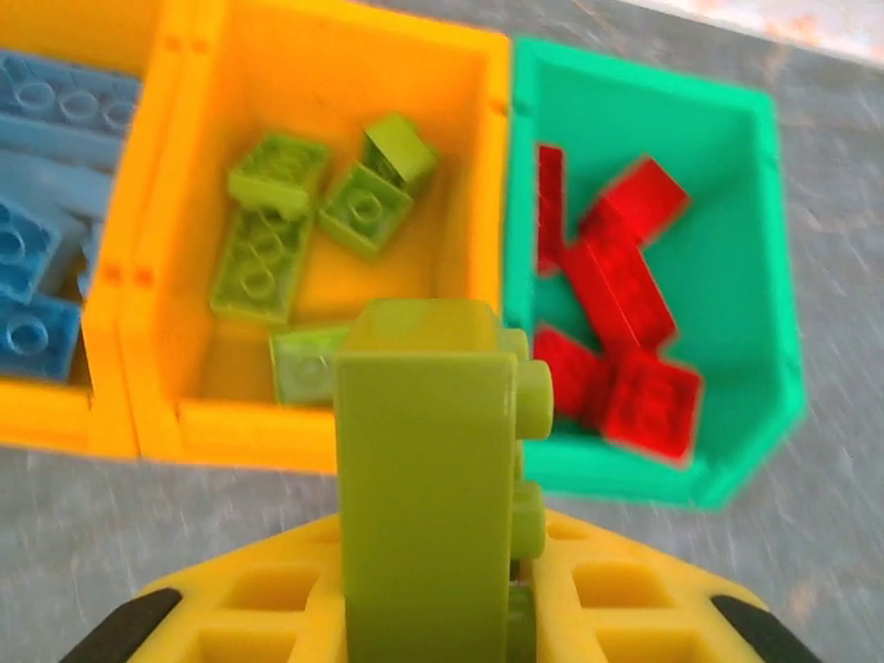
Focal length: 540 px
Can you tell me if the red lego near (645, 199) is right or left of the lime green brick near (366, 207) in this shot?
A. right
B. left
A
Given a 2.6 inches finger opening, is the lime green brick near (366, 207) too wide?
A. Yes
B. No
B
